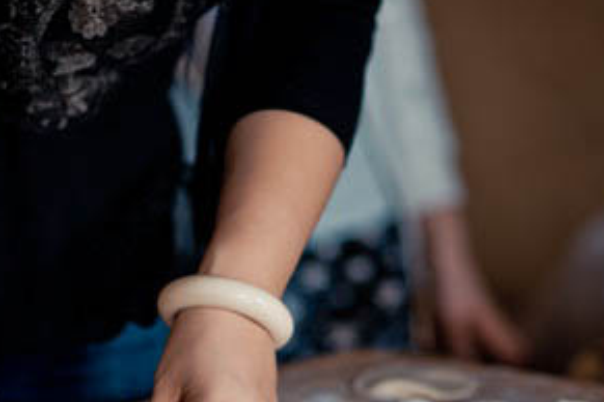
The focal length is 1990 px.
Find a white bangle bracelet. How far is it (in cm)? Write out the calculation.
Location: (229, 301)
Endpoints: (160, 291), (293, 318)
Size in the image = sqrt((293 - 160)^2 + (318 - 291)^2) = 136 px
Actual size: about 8.4 cm
Depth = focal length * actual size / size in the image = 1990 * 8.4 / 136 = 122.9 cm
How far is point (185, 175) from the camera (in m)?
1.497
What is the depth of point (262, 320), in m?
1.245
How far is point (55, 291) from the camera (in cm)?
143.1
